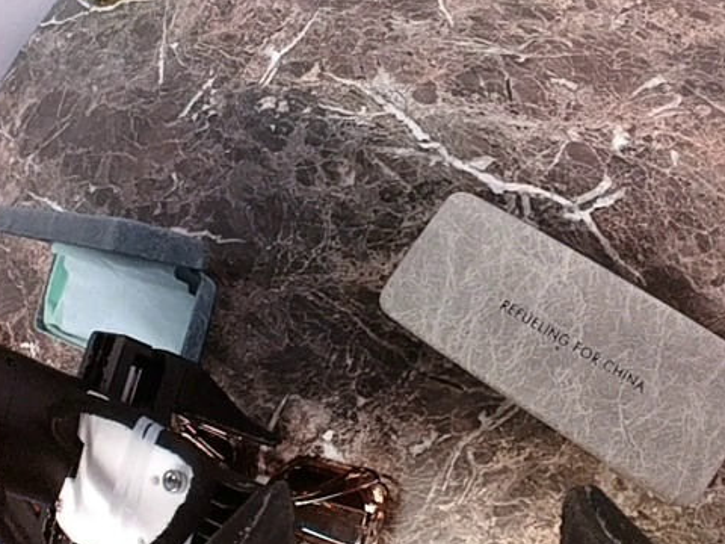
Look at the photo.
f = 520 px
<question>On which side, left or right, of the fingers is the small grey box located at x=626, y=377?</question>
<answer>right</answer>
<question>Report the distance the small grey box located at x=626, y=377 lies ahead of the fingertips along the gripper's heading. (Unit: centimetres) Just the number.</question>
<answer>8.5</answer>
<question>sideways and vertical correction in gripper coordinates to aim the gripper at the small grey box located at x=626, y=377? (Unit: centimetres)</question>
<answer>7.7 right; 3.7 down</answer>
